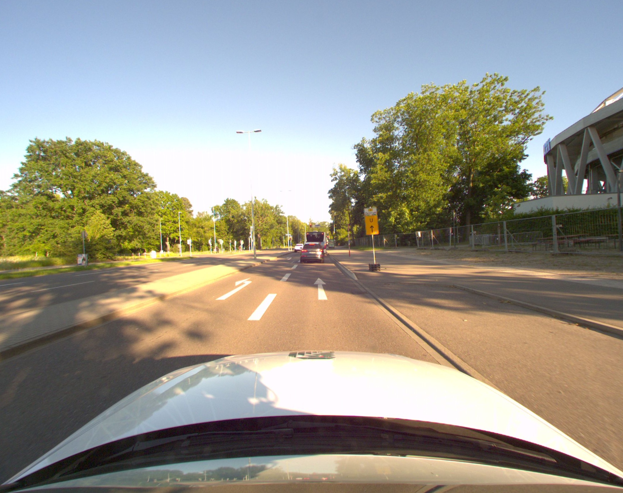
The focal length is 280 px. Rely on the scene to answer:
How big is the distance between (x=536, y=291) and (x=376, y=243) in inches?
1716

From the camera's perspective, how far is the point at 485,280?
8.47 metres

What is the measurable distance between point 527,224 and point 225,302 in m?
26.2

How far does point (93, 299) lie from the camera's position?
7640mm

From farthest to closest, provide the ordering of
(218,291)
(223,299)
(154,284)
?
1. (154,284)
2. (218,291)
3. (223,299)

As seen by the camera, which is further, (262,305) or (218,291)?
(218,291)

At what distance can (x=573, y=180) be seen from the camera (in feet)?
203

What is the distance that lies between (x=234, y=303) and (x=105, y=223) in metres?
39.5

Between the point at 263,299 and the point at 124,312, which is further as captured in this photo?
the point at 263,299

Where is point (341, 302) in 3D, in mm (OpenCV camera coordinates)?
(781, 1438, 7286)

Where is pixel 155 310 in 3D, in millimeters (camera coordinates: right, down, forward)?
(-3623, 1481, 6491)

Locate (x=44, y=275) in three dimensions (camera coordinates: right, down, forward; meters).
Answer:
(-16.83, 1.83, 17.47)

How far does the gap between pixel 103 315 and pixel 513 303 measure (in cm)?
853

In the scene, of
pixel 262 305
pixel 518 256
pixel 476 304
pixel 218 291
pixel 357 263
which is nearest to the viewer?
pixel 476 304

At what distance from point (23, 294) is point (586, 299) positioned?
15.8m

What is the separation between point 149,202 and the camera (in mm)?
48945

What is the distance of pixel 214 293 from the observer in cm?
883

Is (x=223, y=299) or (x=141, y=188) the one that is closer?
(x=223, y=299)

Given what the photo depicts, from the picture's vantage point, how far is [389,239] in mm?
43241

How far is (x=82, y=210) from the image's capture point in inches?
1723

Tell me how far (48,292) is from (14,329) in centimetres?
668

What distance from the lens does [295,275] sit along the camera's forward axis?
13.6 metres

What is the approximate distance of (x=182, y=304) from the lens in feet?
23.5
